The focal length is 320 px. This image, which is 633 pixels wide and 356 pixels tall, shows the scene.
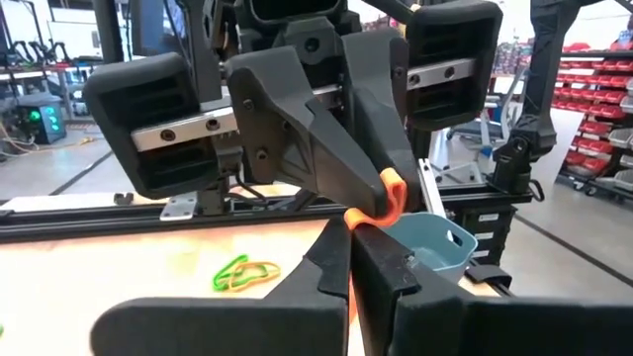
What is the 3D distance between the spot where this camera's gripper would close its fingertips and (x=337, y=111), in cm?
7.0

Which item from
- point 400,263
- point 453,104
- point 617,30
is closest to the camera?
point 400,263

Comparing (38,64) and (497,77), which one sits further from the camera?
(38,64)

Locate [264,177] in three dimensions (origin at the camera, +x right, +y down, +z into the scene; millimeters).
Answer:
(-25, -2, 150)

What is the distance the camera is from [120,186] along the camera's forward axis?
2670 mm

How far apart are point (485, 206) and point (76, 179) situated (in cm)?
327.0

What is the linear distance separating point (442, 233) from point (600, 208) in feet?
10.113

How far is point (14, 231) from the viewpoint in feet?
1.536

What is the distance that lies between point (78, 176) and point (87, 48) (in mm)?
2465

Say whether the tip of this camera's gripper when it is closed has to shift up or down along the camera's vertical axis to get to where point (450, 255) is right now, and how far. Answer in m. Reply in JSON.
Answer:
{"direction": "down", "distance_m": 0.084}

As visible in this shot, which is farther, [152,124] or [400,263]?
[152,124]

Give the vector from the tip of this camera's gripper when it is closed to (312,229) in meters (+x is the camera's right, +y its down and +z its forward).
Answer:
(-0.022, 0.062, 0.426)

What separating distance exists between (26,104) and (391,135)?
4.677m

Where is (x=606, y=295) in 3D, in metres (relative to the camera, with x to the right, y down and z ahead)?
(1.463, 0.581, 1.613)

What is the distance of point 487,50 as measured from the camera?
0.159 m

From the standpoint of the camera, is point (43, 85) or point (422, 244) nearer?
point (422, 244)

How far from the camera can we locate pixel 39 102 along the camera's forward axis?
3.499 metres

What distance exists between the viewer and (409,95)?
178mm

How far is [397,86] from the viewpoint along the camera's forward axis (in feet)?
0.467

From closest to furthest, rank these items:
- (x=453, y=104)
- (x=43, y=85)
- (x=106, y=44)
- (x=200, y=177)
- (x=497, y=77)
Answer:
1. (x=200, y=177)
2. (x=453, y=104)
3. (x=106, y=44)
4. (x=497, y=77)
5. (x=43, y=85)

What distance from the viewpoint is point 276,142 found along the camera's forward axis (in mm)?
141

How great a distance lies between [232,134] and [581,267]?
2.345 m

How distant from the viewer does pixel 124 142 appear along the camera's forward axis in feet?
0.442

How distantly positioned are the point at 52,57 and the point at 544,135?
5.201 meters

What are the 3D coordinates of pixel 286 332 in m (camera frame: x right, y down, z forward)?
(-0.004, 0.017, 0.035)

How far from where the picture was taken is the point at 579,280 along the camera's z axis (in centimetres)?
172.0

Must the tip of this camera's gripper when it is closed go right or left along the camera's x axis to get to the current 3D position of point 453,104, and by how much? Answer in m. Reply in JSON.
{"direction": "right", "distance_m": 0.068}
